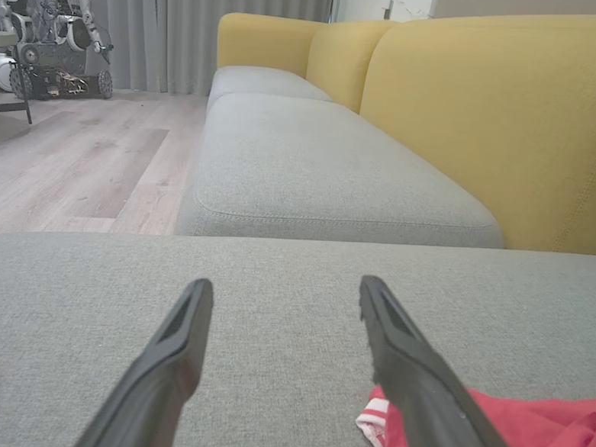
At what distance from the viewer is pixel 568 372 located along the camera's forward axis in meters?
0.263

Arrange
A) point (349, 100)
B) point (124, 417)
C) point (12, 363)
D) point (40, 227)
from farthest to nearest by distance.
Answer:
point (349, 100) > point (40, 227) > point (12, 363) > point (124, 417)

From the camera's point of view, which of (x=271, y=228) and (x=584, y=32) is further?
(x=584, y=32)

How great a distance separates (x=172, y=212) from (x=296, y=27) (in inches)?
74.33

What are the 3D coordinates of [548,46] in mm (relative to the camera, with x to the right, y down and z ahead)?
(437, -310, 680)

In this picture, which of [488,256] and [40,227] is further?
[40,227]

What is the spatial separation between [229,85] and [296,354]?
1720 millimetres

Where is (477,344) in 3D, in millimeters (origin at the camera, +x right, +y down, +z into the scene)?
(136, 92, 279)

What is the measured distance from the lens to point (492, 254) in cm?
44.8

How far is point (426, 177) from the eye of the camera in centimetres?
75.2

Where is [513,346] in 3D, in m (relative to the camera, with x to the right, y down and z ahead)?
(0.165, 0.094, 0.281)

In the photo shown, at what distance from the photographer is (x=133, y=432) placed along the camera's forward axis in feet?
0.188

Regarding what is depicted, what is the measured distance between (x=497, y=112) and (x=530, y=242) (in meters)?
0.276

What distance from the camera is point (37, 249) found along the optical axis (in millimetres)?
352

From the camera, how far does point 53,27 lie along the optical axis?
108.96 inches

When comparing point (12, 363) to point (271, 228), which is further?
point (271, 228)

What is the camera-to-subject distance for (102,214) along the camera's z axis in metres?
1.198

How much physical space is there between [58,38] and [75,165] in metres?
1.858

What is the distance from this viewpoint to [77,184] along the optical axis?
1.385m

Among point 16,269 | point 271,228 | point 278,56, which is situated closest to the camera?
point 16,269

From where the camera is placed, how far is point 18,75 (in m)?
2.424

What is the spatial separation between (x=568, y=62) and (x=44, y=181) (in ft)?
5.233

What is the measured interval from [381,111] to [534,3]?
515 millimetres
